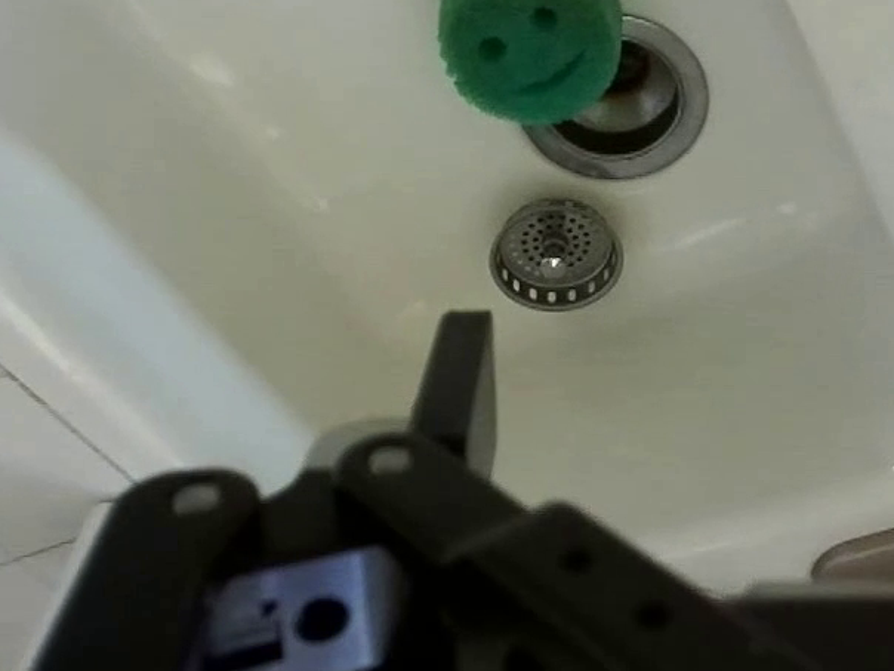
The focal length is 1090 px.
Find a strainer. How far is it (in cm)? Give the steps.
Position in the image: (554, 255)
Edges: (492, 254), (622, 254)
Size in pixels = 622 - 492 = 130 px
True size ≈ 8.1 cm
Distance = focal length × true size / size in pixels = 1090 × 8.1 / 130 = 67.9 cm
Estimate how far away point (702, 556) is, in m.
0.569
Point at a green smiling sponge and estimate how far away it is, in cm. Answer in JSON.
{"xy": [527, 39], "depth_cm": 57.4}
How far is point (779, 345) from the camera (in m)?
0.622
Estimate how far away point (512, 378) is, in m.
0.697
